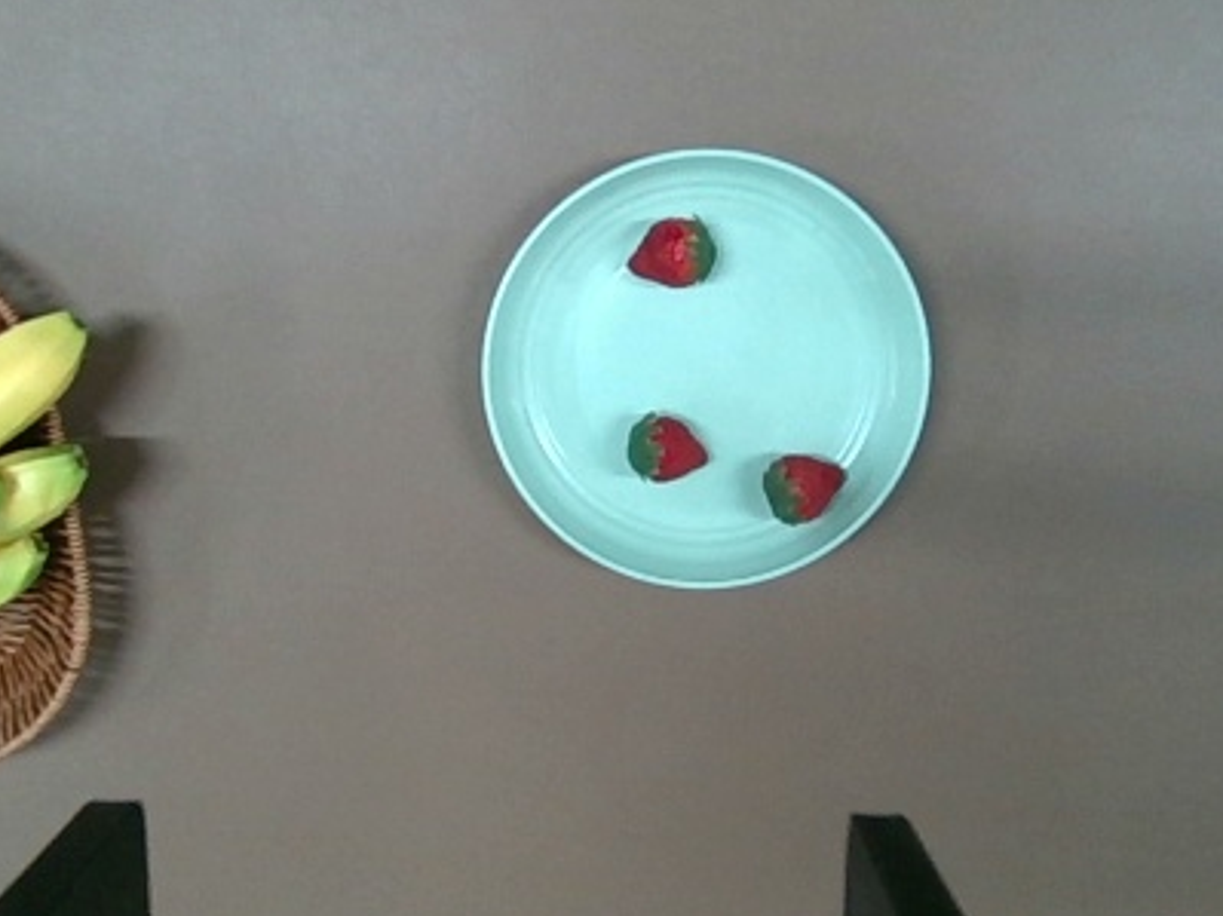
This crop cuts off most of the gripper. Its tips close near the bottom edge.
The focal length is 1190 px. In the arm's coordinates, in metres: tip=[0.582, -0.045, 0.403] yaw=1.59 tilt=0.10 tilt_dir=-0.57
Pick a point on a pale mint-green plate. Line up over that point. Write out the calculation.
Pale mint-green plate: pixel (798, 350)
Where the gripper would land: (600, 418)
Offset right in the picture ≈ 0.092 m
Offset up in the picture ≈ 0.030 m
Picture right, in the arm's axes = (cos(yaw), sin(yaw)) = (cos(1.59), sin(1.59)) = (-0.019, 1.000)
Picture up, in the arm's axes = (-sin(yaw), cos(yaw)) = (-1.000, -0.019)
Move = offset right × picture right + offset up × picture up = 0.092 × (-0.019, 1.000) + 0.030 × (-1.000, -0.019) = (-0.032, 0.091) m
Goal = tip + move = (0.582, -0.045) + (-0.032, 0.091) = (0.550, 0.046) m
Length of the move = √((-0.032)² + 0.091²) = 0.096 m
Lined up already (within 0.02 m)? 0.096 ≥ 0.02, so no
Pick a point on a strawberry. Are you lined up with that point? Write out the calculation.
Strawberry: pixel (675, 252)
Where the gripper would land: (600, 418)
Offset right in the picture ≈ 0.035 m
Offset up in the picture ≈ 0.076 m
Picture right, in the arm's axes = (cos(yaw), sin(yaw)) = (cos(1.59), sin(1.59)) = (-0.019, 1.000)
Picture up, in the arm's axes = (-sin(yaw), cos(yaw)) = (-1.000, -0.019)
Move = offset right × picture right + offset up × picture up = 0.035 × (-0.019, 1.000) + 0.076 × (-1.000, -0.019) = (-0.077, 0.034) m
Goal = tip + move = (0.582, -0.045) + (-0.077, 0.034) = (0.505, -0.011) m
Length of the move = √((-0.077)² + 0.034²) = 0.084 m
Lined up (within 0.02 m)? 0.084 ≥ 0.02, so no
